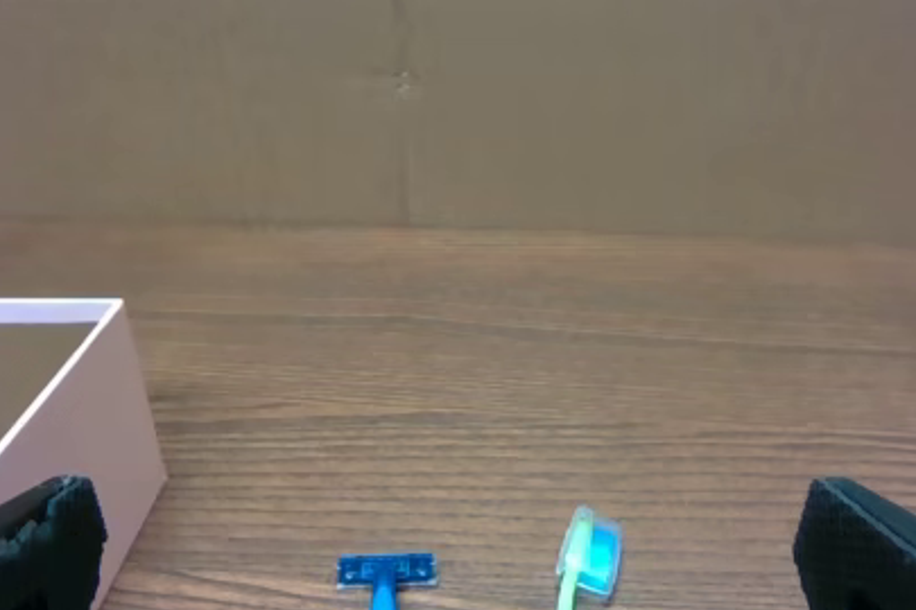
Prompt: How far should I advance the hand so its fingertips are level with the box near <5, 380> in mm? A rough figure will do.
Response: Approximately 209 mm.

Prompt: Identify whether the box near <5, 380> is left or right of the gripper in the image.
Response: Left.

